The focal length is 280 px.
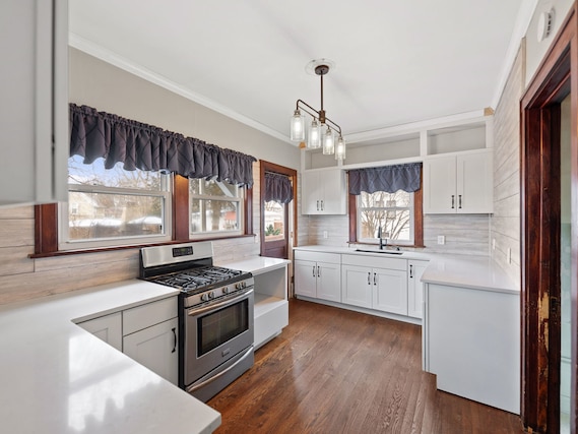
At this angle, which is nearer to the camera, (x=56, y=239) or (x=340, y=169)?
(x=56, y=239)

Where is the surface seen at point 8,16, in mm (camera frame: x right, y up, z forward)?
(-406, 290, 387)

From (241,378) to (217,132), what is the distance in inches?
91.8

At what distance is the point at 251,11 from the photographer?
1.63m

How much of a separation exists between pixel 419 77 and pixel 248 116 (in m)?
1.78

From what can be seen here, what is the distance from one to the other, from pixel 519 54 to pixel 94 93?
289 cm

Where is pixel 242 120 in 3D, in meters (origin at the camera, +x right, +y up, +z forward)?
(-0.55, 1.12, 3.24)

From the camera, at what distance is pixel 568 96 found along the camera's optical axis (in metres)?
1.63

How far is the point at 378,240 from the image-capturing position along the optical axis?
416 centimetres

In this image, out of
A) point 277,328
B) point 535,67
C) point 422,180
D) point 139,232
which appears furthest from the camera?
point 422,180

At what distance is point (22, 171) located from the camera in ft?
1.27

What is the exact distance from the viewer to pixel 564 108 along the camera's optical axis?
1.73m

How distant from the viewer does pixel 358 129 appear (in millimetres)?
3782

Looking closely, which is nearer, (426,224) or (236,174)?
(236,174)

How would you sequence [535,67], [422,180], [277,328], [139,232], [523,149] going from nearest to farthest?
[535,67] → [523,149] → [139,232] → [277,328] → [422,180]

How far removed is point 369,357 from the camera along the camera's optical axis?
8.62ft

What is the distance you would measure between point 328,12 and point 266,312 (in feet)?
7.95

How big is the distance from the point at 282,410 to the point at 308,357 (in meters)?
0.72

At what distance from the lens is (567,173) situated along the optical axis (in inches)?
69.1

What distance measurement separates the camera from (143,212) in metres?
2.36

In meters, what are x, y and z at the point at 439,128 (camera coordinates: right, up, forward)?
(1.80, 1.06, 3.46)

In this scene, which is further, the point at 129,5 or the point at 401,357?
the point at 401,357

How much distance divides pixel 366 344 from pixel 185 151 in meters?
2.57
